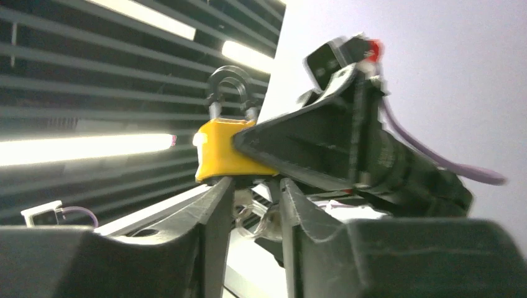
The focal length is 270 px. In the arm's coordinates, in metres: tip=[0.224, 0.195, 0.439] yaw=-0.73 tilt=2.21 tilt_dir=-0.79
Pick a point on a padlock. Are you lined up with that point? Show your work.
Padlock: pixel (222, 161)
Going straight down, the gripper lands at: (257, 181)
Error right in the picture ~ -0.004 m
Error up in the picture ~ -0.006 m (as if seen from straight overhead; perspective puts the point's pixel above the landing spot)
Picture right, in the arm's axes = (cos(yaw), sin(yaw)) = (cos(-0.73), sin(-0.73)) = (0.745, -0.667)
Picture up, in the arm's axes = (-sin(yaw), cos(yaw)) = (0.667, 0.745)
Move = error right * picture right + error up * picture up = -0.004 * (0.745, -0.667) + (-0.006) * (0.667, 0.745) = (-0.007, -0.002) m
Goal = tip + move = (0.224, 0.195) + (-0.007, -0.002) = (0.217, 0.193) m
Length of the move = sqrt((-0.007)**2 + (-0.002)**2) = 0.007 m
Lined up (within 0.02 m)? 0.007 < 0.02, so yes
